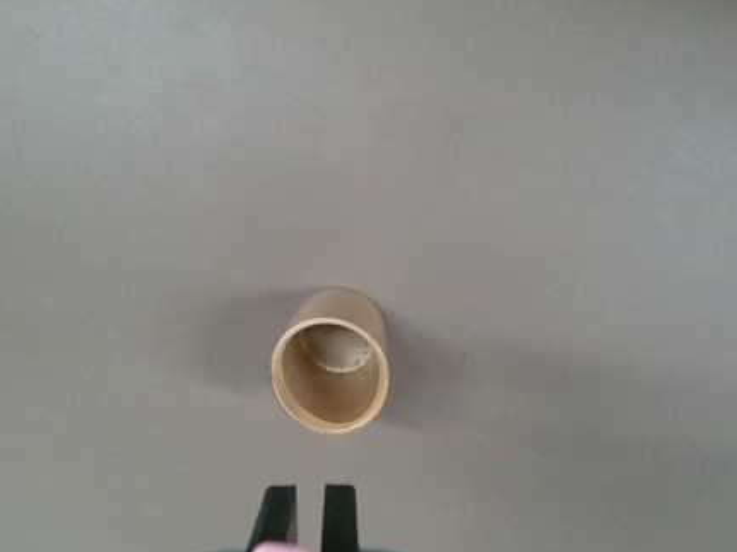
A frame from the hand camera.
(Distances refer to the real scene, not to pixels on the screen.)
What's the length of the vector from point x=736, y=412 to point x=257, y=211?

I'd say 44.3 cm.

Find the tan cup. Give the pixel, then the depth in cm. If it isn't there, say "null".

x=332, y=361, 55.5 cm

